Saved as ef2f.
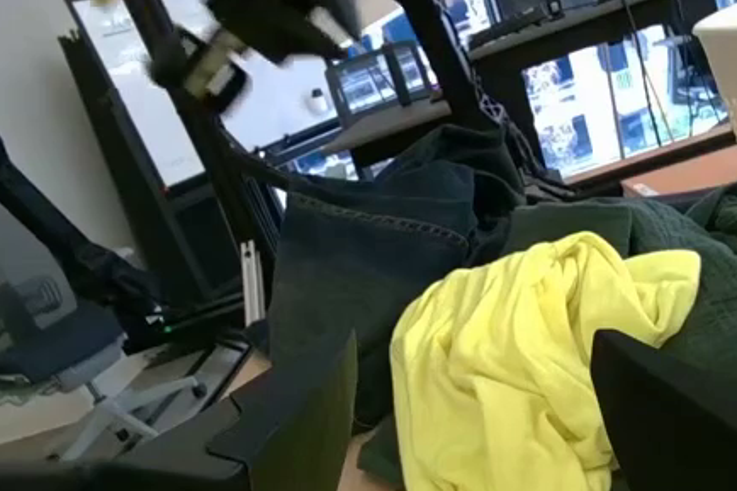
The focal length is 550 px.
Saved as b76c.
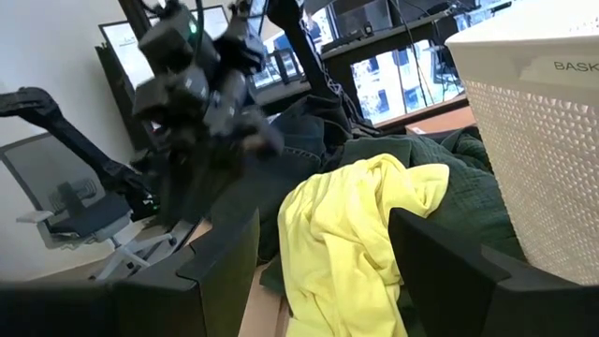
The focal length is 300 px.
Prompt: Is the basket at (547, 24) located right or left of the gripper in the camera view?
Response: right

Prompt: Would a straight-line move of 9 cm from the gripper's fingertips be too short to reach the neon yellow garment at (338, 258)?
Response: Yes

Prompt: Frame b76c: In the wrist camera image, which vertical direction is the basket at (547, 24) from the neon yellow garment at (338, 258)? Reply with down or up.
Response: up

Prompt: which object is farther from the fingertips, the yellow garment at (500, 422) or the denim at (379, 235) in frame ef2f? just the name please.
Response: denim

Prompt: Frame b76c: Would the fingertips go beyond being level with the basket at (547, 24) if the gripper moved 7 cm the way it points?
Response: No

